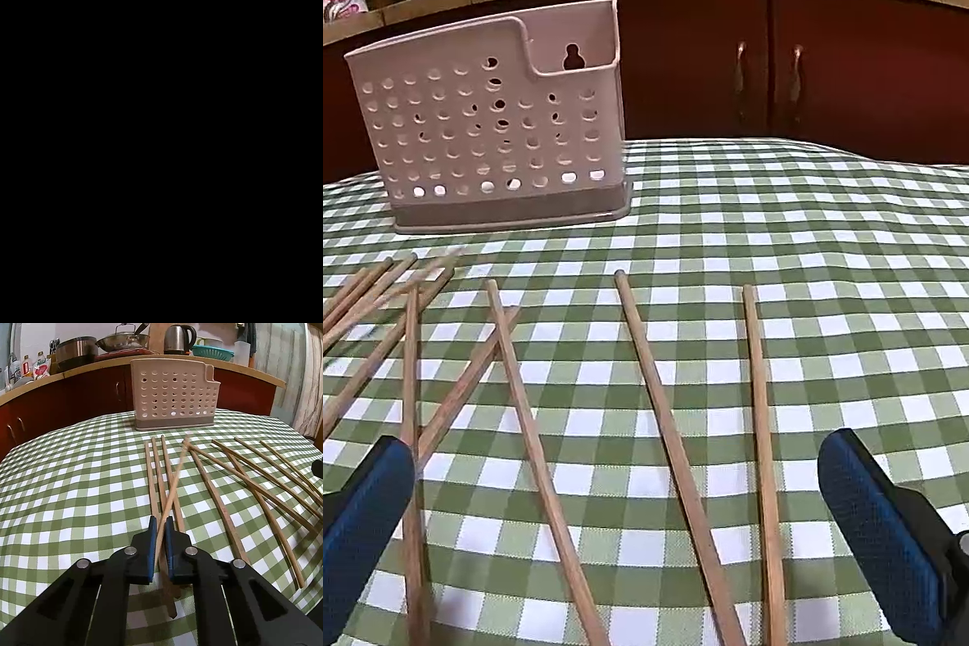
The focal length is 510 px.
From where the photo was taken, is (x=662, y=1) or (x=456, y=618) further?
(x=662, y=1)

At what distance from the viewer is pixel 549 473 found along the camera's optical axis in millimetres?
178

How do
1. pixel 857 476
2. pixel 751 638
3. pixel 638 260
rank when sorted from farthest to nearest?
1. pixel 638 260
2. pixel 751 638
3. pixel 857 476

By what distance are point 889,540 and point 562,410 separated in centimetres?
15.2

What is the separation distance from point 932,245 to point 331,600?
1.143ft

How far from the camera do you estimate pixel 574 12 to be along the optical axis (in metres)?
0.292

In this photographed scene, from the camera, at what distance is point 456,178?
0.315m

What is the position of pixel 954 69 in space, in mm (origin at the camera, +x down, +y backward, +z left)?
(-290, -452, -367)

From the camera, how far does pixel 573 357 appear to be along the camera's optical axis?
0.769ft

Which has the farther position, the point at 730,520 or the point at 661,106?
the point at 661,106

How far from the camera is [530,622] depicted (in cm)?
13.7

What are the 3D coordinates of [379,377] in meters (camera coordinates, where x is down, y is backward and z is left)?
(0.029, -0.228, 0.134)

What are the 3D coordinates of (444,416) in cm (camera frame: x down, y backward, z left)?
(4.1, -20.1, 8.6)

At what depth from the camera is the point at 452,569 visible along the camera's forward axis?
0.150 metres

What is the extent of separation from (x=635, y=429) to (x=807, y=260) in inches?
6.06

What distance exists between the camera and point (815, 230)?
12.20 inches

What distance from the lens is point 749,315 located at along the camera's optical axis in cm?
24.5

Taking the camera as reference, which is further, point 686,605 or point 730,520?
point 730,520

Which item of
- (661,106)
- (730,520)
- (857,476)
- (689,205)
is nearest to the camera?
(857,476)

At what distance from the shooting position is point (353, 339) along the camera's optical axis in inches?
9.98

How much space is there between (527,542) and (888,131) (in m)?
0.601

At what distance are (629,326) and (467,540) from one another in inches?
5.05

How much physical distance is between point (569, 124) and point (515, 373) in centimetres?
16.5
